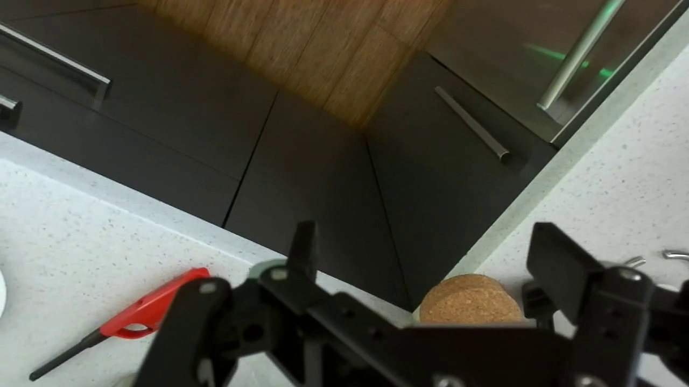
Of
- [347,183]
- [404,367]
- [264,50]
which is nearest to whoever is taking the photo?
[404,367]

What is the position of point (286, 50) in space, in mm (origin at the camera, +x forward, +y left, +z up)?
(1230, 191, 452)

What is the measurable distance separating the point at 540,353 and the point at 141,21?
116.0 centimetres

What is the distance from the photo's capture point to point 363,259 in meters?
0.589

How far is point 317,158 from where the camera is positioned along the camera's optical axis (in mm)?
863

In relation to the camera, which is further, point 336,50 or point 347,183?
point 336,50

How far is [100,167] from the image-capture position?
44.9 centimetres

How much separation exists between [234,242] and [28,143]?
22.0 centimetres

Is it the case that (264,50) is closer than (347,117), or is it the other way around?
(264,50)

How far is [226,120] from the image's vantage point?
2.501 ft

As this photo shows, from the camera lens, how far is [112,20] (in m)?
0.871

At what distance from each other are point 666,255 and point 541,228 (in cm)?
41.3

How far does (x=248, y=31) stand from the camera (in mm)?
1198

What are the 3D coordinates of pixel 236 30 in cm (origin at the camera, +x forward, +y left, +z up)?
(119.4, 33.7, 49.9)

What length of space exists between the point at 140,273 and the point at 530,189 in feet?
1.434

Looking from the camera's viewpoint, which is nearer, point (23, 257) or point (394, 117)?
point (23, 257)

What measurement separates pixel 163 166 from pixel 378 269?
0.330 m

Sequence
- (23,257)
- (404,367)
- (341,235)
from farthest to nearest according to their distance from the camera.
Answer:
(341,235) > (23,257) > (404,367)

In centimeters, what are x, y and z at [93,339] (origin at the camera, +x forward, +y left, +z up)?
(45.1, 29.0, -16.5)

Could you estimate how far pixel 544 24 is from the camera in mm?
583

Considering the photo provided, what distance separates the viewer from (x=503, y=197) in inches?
18.63

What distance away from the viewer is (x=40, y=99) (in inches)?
19.26

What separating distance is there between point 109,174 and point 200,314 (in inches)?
16.73
